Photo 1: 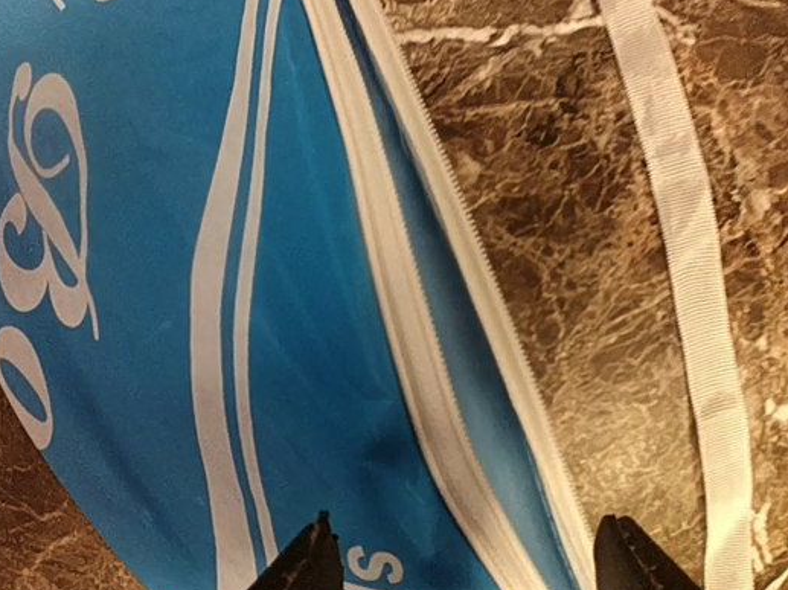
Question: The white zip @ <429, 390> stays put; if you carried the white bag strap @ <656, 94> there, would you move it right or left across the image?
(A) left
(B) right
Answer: A

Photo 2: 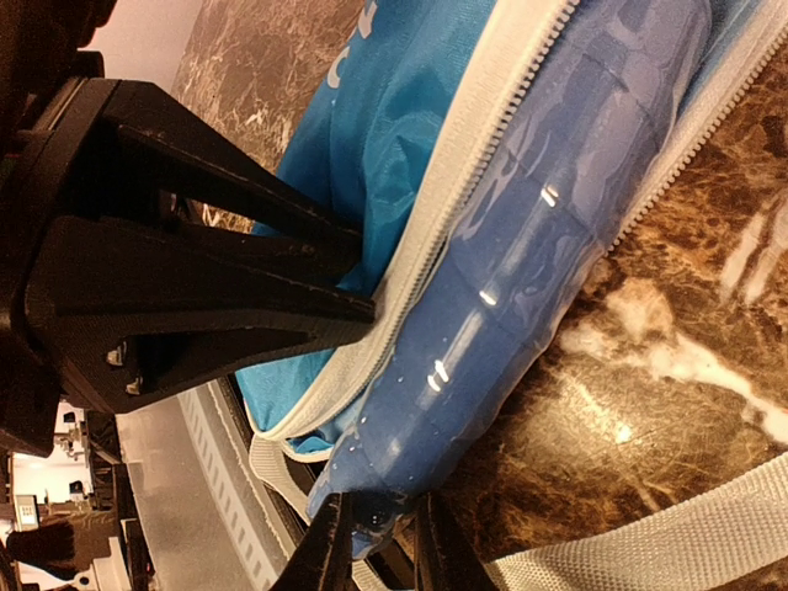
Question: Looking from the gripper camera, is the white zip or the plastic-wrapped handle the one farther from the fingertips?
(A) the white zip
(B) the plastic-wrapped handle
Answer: A

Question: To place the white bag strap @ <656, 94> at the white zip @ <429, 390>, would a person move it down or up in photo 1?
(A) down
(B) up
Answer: A

